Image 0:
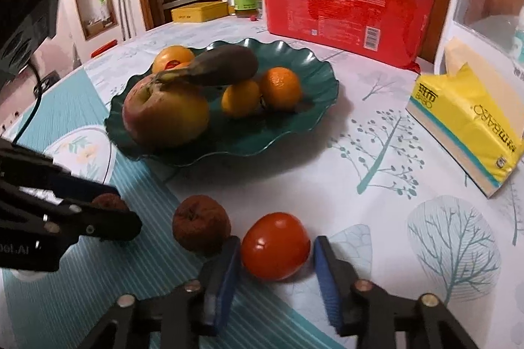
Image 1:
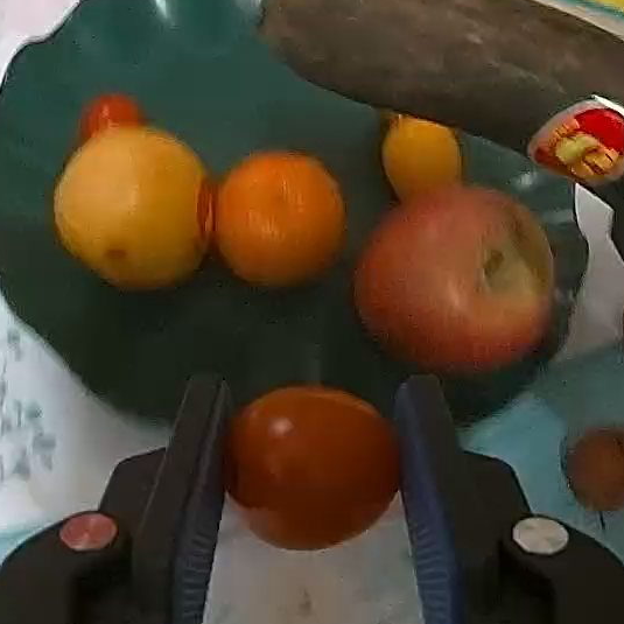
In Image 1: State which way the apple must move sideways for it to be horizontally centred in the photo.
left

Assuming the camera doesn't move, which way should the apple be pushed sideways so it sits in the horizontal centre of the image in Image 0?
right

